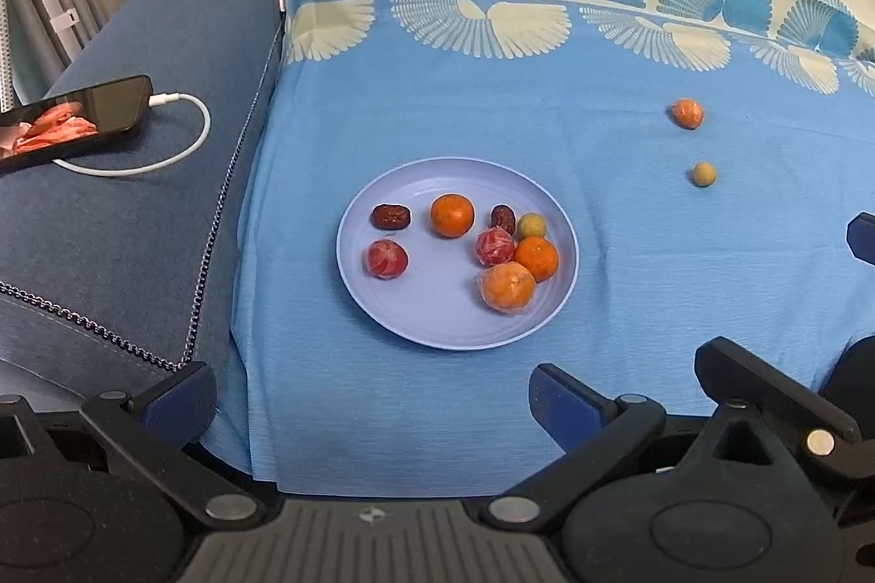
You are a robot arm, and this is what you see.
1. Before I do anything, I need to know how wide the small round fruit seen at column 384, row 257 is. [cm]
3.4 centimeters
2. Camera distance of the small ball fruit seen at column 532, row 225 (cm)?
39.4 centimeters
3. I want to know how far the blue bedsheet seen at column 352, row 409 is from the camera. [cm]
33.0 centimeters
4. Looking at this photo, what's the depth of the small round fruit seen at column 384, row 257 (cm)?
37.8 centimeters
